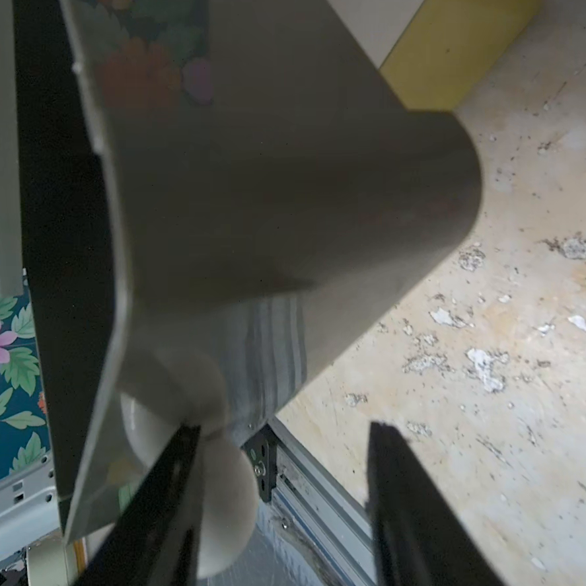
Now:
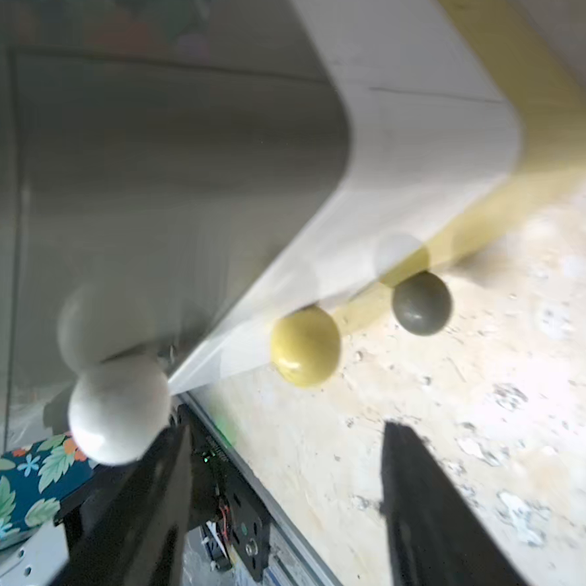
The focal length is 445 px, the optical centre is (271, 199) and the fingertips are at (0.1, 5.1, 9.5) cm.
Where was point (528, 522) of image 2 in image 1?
[491, 371]
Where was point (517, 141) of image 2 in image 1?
out of view
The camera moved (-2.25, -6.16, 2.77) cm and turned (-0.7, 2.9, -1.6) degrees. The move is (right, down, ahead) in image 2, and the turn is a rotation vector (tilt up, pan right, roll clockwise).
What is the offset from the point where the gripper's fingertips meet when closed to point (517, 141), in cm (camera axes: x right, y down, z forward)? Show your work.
Match in image 1: out of view, so can't triangulate
Estimated depth ≈ 12.9 cm
Right of the camera ≈ 7.1 cm
Down from the camera ≈ -1.5 cm
From the fingertips = (right, down, depth) - fingertips = (7.1, -1.5, 12.9) - (0.1, 5.1, 9.5) = (7.0, -6.6, 3.4) cm
If I closed now, would that point be between the fingertips? no
